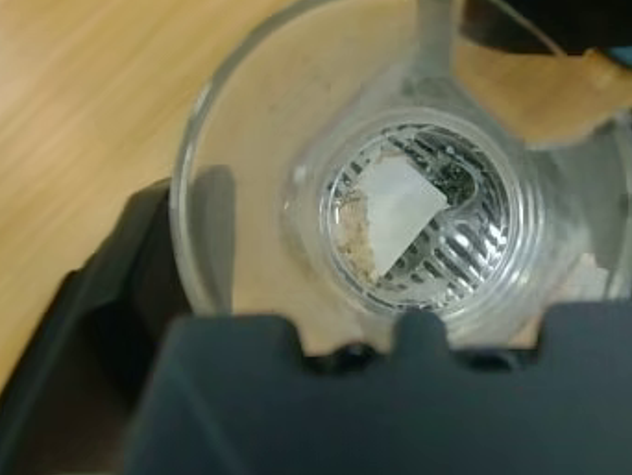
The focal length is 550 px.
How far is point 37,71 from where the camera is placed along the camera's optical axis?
218 mm

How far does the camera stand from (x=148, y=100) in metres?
0.212

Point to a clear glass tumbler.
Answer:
(409, 209)

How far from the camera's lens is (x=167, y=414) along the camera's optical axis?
2.10 inches

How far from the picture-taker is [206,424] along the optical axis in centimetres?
5.2

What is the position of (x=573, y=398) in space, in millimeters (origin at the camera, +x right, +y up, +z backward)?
(23, -14, -47)

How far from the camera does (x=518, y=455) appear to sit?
0.044 m

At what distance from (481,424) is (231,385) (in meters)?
0.023

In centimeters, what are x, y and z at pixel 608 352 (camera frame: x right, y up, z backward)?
(2.7, -1.1, -4.9)

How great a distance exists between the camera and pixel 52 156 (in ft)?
0.705

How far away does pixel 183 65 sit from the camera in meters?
0.211

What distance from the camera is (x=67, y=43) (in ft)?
0.712
